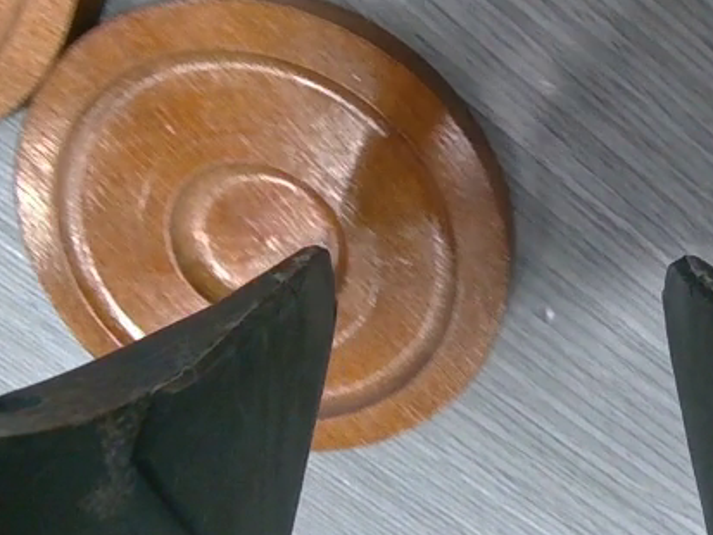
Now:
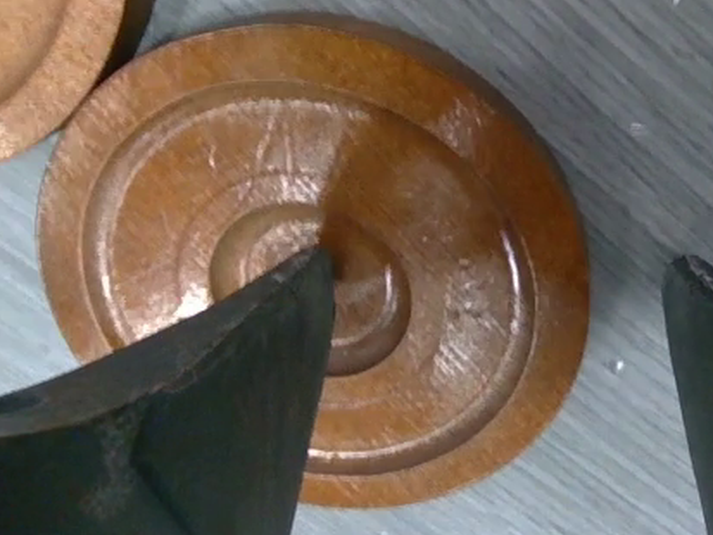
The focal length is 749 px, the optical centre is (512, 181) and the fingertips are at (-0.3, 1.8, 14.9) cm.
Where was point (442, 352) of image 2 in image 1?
[379, 297]
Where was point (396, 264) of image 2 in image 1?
[332, 217]
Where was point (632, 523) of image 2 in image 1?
[575, 470]
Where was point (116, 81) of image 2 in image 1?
[74, 53]
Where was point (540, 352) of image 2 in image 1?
[469, 298]
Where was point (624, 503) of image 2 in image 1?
[565, 449]
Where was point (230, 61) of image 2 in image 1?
[172, 31]
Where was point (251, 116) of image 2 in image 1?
[195, 81]
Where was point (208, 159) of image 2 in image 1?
[160, 122]
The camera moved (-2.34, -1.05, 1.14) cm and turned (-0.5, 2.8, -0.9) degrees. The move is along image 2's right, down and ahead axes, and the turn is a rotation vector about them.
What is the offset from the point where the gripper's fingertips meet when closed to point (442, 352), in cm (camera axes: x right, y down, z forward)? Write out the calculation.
In image 1: (379, 297)
Lens distortion: small
With the camera's turn undone = (379, 297) rotated by (0.5, -2.8, 0.9) degrees = (339, 289)
Parallax in x = 339 - 442 = -103 px
Pixels from centre = 339 - 512 = -173 px
Depth = (focal length * move right - pixels from centre * move ahead) / parallax = (749 * (-2.34) - (-173) * 1.14) / (-103) = (-1752.66 - (-197.22)) / (-103) = -1555.44 / (-103) = 15.1 cm
Right of the camera = (x - centre x) * depth / focal length = (442 - 512) * 15.1 / 749 = -1.4 cm
Down from the camera = (y - centre y) * depth / focal length = (352 - 181) * 15.1 / 749 = 3.4 cm
From the fingertips = (right, down, depth) - fingertips = (-1.4, 3.4, 15.1) - (-0.3, 1.8, 14.9) = (-1.1, 1.6, 0.2) cm
Between the fingers? maybe
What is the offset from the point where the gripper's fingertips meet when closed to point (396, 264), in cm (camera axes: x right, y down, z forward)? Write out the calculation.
In image 1: (332, 217)
Lens distortion: small
With the camera's turn undone = (332, 217) rotated by (0.5, -2.8, 0.9) degrees = (292, 208)
Parallax in x = 292 - 396 = -104 px
Pixels from centre = 292 - 512 = -220 px
Depth = (focal length * move right - pixels from centre * move ahead) / parallax = (749 * (-2.34) - (-220) * 1.14) / (-104) = (-1752.66 - (-250.8)) / (-104) = -1501.86 / (-104) = 14.4 cm
Right of the camera = (x - centre x) * depth / focal length = (396 - 512) * 14.4 / 749 = -2.2 cm
Down from the camera = (y - centre y) * depth / focal length = (264 - 181) * 14.4 / 749 = 1.6 cm
From the fingertips = (right, down, depth) - fingertips = (-2.2, 1.6, 14.4) - (-0.3, 1.8, 14.9) = (-1.9, -0.2, -0.5) cm
Between the fingers? yes
